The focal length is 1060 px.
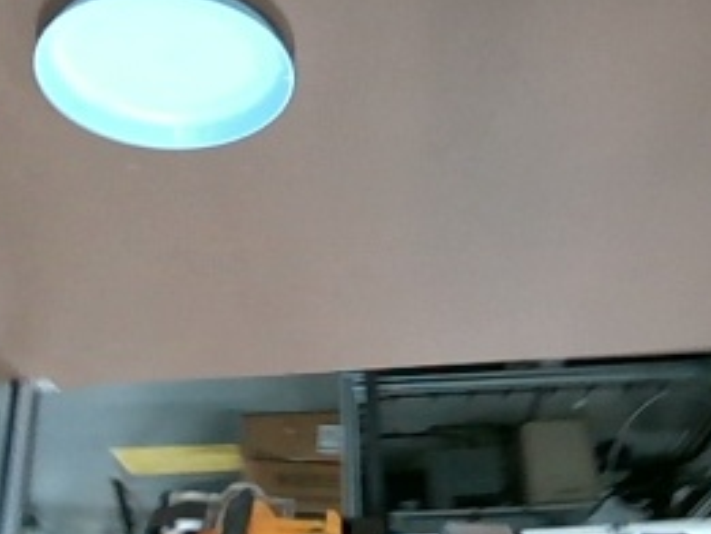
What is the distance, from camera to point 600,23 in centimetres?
76.1

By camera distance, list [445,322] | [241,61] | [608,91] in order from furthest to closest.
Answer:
[445,322]
[608,91]
[241,61]

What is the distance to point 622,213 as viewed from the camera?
3.331 ft

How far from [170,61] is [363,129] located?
0.583 ft

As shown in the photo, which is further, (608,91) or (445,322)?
(445,322)

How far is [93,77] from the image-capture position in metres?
0.795

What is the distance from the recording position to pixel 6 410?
1.325 meters

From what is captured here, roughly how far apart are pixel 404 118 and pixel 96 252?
0.365m

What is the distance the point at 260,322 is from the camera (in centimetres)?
121.8

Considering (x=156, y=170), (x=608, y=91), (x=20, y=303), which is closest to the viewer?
(x=608, y=91)

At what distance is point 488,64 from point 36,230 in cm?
47.2

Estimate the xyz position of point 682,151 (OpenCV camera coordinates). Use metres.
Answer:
(0.291, -0.103, 0.922)

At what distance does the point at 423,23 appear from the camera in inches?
29.77

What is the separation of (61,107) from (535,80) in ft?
1.205

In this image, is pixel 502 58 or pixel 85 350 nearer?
pixel 502 58

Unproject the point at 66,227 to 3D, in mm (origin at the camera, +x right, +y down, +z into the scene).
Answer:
(-272, -39, 1009)

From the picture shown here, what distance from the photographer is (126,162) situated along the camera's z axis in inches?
35.82

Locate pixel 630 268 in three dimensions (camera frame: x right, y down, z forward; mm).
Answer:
(296, 1, 1126)

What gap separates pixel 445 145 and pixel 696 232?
31.5 centimetres

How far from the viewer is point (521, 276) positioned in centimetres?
113.1

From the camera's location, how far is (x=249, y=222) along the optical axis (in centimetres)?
100.9

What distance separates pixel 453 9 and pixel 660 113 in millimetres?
230

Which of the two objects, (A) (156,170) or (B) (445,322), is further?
(B) (445,322)
